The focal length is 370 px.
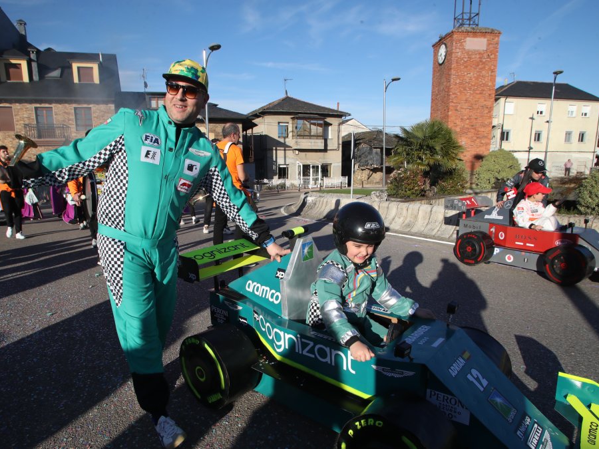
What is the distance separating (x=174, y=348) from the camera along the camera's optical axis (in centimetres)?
342

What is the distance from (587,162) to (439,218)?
44.9 metres

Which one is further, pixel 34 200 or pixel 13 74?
pixel 13 74

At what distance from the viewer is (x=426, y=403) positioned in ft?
5.99

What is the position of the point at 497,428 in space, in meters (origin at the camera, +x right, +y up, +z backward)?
(0.95, -0.98, -1.83)

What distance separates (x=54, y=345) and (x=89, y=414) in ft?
4.23

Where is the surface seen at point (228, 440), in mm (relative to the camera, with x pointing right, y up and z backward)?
(-451, -1360, -2320)

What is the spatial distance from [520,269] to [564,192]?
6.36 m

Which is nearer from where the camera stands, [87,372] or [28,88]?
[87,372]

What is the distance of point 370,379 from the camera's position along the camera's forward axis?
211 centimetres

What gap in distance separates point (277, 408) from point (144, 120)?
2.14 metres

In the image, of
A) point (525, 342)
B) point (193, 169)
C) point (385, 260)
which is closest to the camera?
point (193, 169)

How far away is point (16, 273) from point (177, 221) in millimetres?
5096

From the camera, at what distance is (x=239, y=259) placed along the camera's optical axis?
125 inches

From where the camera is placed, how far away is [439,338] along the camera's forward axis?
86.4 inches

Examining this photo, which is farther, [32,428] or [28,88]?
[28,88]

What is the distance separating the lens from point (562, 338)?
3.76m

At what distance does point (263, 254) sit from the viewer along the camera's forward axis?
3.16 m

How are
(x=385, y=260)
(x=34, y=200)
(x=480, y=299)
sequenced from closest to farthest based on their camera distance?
1. (x=480, y=299)
2. (x=385, y=260)
3. (x=34, y=200)

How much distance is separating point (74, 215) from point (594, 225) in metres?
10.2

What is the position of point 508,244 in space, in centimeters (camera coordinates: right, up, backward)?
(337, -32, -619)

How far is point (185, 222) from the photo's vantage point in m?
10.9

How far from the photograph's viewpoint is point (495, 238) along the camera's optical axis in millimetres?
6351
